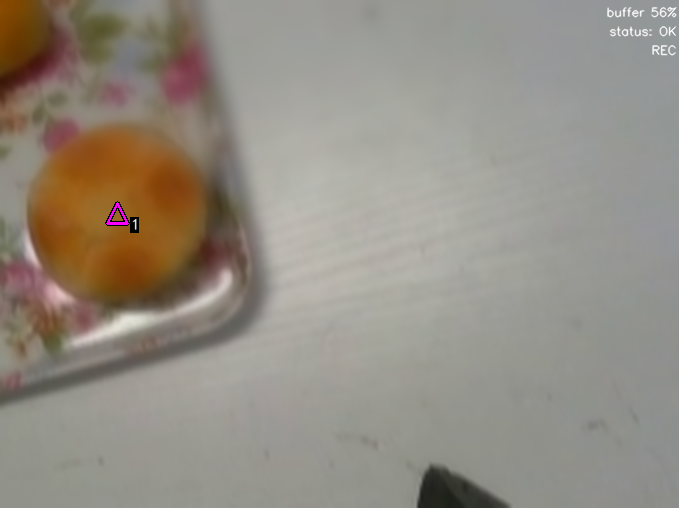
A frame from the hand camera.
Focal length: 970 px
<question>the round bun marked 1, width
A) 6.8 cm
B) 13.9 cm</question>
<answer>A</answer>
